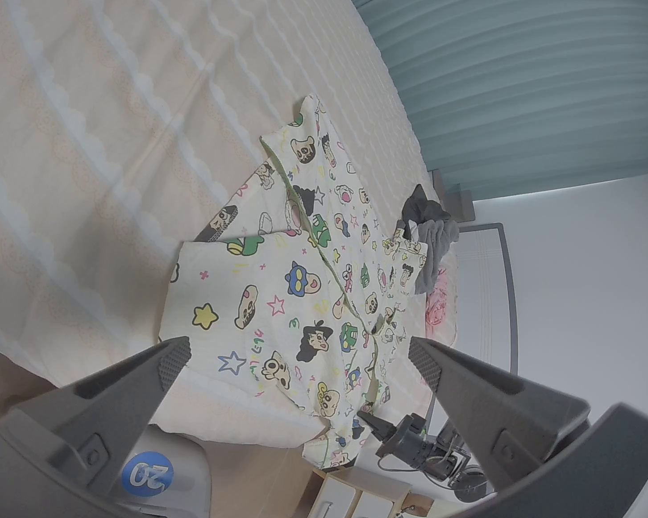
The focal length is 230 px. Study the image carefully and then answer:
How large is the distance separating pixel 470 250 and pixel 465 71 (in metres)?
1.193

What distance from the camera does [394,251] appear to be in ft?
1.915

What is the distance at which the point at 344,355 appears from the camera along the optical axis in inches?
15.24

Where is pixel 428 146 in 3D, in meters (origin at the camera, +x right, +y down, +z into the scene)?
(0.801, -0.816, 1.543)

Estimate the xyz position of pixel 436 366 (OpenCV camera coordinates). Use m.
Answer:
(0.043, 0.041, 0.081)

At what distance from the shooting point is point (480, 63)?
91.6 centimetres

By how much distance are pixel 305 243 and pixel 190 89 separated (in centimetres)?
23.0

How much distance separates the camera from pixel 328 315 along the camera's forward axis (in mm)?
349

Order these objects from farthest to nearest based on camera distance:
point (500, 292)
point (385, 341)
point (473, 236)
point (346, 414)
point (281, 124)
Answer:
point (473, 236) → point (500, 292) → point (385, 341) → point (346, 414) → point (281, 124)

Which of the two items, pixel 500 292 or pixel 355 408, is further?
pixel 500 292

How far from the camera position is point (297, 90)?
319 mm

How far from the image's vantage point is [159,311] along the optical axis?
0.526 feet

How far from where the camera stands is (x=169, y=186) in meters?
0.166

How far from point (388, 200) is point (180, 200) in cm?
56.9

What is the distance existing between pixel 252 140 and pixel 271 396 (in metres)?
0.310

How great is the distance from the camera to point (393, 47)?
0.996m

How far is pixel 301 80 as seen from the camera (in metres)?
0.333

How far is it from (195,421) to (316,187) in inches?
13.03

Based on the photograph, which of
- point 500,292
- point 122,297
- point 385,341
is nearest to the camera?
point 122,297

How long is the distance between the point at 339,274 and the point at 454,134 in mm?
1621

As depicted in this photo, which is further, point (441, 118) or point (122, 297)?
point (441, 118)

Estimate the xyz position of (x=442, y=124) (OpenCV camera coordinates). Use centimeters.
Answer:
(84.6, -89.4, 134.9)
